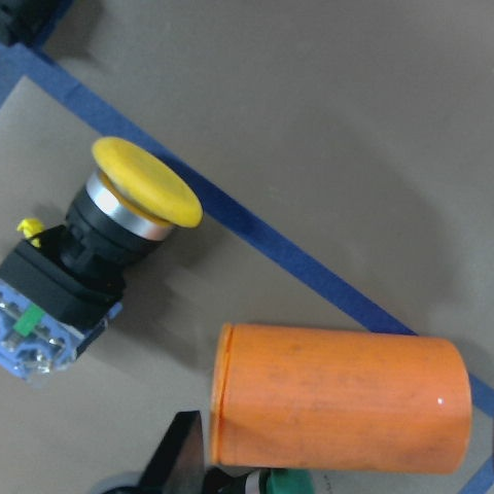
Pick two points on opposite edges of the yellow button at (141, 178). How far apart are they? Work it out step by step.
True span ≈ 3.8 cm
Endpoints: (94, 145), (200, 219)
Span in pixels = sqrt((200 - 94)^2 + (219 - 145)^2) = 129 px
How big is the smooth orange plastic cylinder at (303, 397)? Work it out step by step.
True span ≈ 8.2 cm
Endpoints: (212, 393), (471, 407)
Span in pixels = sqrt((471 - 212)^2 + (407 - 393)^2) = 259 px
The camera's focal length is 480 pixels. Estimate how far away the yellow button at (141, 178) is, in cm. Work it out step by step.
Distance from the camera = focal length * true span / span in pixels = 480 * 3.8 / 129 = 14.1 cm
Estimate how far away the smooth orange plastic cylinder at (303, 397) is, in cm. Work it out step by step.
Distance from the camera = focal length * true span / span in pixels = 480 * 8.2 / 259 = 15.2 cm
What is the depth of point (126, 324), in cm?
18.1
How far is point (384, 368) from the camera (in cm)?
15.3
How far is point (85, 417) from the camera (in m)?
0.185
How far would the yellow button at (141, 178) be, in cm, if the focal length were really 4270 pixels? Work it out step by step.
Distance from the camera = focal length * true span / span in pixels = 4270 * 3.8 / 129 = 125.8 cm
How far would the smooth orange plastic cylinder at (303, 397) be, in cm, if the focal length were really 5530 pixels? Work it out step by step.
Distance from the camera = focal length * true span / span in pixels = 5530 * 8.2 / 259 = 175.1 cm
